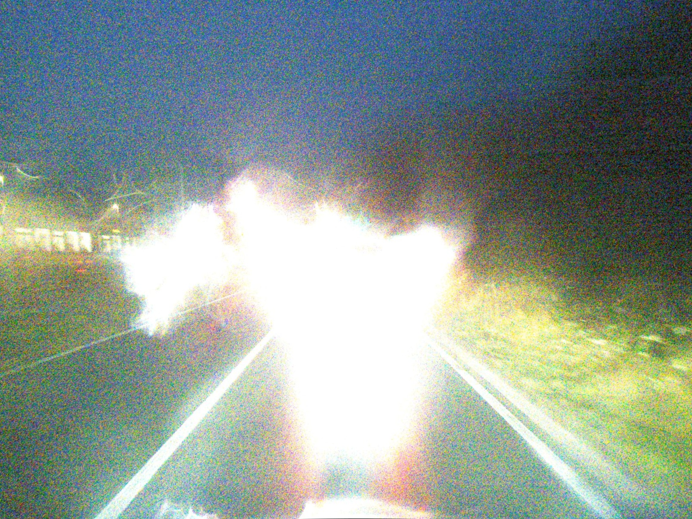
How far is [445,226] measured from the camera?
4074 cm

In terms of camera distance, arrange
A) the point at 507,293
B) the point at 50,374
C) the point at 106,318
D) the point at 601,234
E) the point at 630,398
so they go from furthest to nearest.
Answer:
the point at 507,293 > the point at 106,318 > the point at 601,234 > the point at 50,374 > the point at 630,398

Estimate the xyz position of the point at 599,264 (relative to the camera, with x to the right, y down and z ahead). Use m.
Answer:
(5.97, 0.11, 16.38)

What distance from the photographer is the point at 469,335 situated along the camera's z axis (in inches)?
454

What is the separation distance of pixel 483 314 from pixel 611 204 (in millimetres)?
3611

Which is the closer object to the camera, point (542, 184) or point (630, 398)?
point (630, 398)

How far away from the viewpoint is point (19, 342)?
1133 centimetres

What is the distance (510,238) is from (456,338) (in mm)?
9176

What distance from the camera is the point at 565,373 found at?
836 centimetres

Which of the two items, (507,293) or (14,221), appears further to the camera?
(14,221)

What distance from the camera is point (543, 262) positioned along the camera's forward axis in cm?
1829

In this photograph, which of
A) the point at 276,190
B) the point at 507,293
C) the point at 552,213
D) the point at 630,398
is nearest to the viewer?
the point at 630,398

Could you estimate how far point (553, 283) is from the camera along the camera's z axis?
52.0ft

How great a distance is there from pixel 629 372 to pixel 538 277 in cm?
1130

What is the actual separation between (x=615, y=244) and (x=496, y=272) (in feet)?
17.2

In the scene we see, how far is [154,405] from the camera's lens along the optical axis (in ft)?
23.6

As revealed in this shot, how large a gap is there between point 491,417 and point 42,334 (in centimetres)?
872

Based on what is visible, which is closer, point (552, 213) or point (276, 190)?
point (276, 190)

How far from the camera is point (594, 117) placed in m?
22.6

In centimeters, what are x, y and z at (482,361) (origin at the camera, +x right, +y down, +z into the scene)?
(187, 134, 956)

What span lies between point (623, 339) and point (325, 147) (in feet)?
17.3

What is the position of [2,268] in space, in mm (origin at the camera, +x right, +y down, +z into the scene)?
(-14699, 371, 30150)

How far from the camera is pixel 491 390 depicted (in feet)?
26.3
